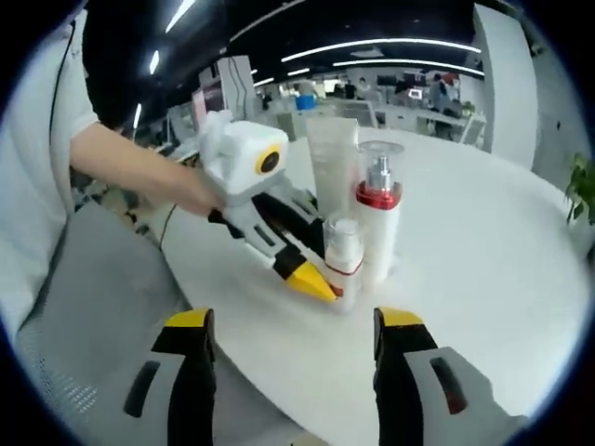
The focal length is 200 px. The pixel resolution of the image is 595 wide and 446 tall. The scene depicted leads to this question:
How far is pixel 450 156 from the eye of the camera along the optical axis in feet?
1.817

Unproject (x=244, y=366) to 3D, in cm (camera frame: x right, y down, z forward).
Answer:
(-5.4, 15.3, 16.6)

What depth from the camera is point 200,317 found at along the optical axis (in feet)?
0.296

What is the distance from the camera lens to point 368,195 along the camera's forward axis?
159 mm

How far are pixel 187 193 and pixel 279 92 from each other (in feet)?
16.376

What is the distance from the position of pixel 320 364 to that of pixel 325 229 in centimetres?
13.7

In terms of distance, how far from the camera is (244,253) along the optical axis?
319mm

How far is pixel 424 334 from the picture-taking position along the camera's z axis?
6.6 cm

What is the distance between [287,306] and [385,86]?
471.1 centimetres

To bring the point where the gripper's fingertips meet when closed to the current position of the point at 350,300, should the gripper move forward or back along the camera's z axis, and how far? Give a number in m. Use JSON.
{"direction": "forward", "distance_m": 0.051}

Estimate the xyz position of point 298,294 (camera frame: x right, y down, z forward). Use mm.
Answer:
(6, 88, 239)

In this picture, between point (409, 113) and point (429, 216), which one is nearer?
point (429, 216)

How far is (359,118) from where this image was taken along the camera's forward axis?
1.789 m

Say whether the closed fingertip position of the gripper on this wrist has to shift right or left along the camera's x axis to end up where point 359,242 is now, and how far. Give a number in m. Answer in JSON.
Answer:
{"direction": "right", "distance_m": 0.039}

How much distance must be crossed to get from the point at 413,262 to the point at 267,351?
22.1 cm

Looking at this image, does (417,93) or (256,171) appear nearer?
(256,171)

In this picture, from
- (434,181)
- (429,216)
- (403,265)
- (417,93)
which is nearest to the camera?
(403,265)

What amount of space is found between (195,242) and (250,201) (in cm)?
24.5

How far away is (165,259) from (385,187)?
0.405 metres

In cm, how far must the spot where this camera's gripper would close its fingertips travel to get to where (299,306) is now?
10.6

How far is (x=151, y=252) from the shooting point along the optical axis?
335mm

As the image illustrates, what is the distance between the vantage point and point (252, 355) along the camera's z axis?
0.582 feet

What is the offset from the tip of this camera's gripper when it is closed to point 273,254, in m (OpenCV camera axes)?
(-0.029, -0.029, 0.043)

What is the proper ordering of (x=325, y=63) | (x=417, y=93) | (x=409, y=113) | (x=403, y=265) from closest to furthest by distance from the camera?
(x=403, y=265) → (x=409, y=113) → (x=417, y=93) → (x=325, y=63)

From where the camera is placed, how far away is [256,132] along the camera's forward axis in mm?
149

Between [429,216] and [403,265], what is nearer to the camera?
[403,265]

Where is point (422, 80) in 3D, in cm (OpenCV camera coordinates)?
(265.6, -298.8, 259.6)
